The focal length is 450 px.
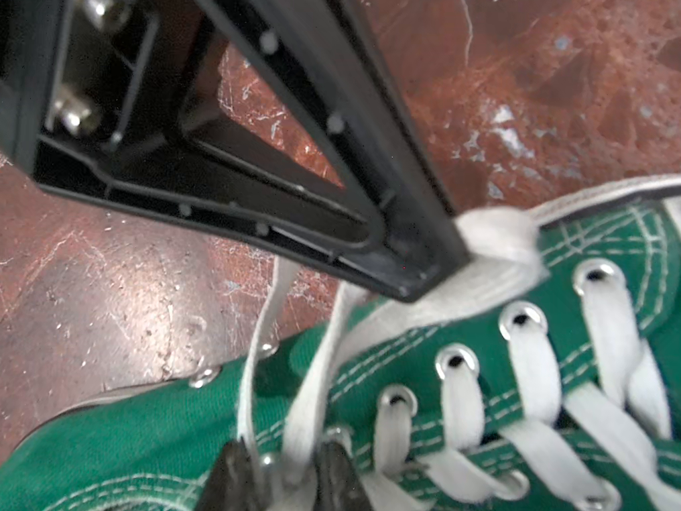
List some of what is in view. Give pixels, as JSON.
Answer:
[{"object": "crossed laces", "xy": [535, 425]}]

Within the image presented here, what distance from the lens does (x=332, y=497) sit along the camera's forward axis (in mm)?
81

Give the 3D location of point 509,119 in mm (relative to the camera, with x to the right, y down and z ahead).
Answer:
(56, -44, 159)

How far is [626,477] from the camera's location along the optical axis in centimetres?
10.8

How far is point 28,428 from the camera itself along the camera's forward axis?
0.172m

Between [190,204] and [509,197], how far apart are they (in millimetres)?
112

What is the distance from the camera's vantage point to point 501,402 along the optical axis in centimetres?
11.1

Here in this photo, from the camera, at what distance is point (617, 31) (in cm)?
15.8

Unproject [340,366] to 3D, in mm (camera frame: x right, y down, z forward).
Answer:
(-1, 26, 120)

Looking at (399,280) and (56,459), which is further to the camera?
(56,459)

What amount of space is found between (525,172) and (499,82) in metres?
0.032

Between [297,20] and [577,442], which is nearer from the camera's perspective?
[297,20]

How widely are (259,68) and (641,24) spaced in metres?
0.152

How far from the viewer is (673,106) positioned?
0.501 feet

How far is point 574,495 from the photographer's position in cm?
10.8

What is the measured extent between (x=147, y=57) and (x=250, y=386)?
7.5cm

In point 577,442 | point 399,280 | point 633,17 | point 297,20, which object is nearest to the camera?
point 297,20

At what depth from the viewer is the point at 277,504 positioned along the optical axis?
9.0cm
